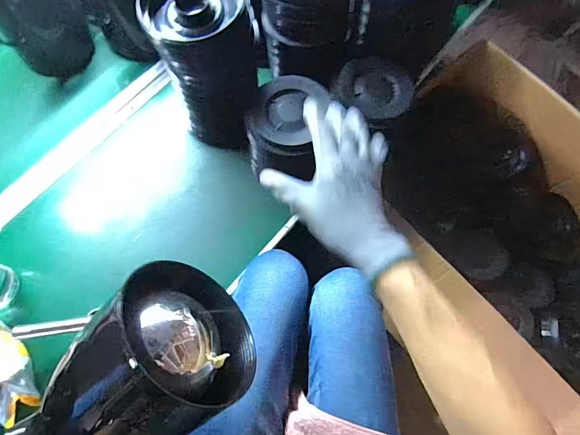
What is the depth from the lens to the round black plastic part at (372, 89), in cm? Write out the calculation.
Opposite edges: (343, 65), (409, 108)
True size across the line of sight ≈ 11.3 cm
Size in the image = √((409 - 343)² + (108 - 65)²) = 79 px
Focal length ≈ 380 px
Depth = focal length × true size / size in the image = 380 × 11.3 / 79 = 54.4 cm
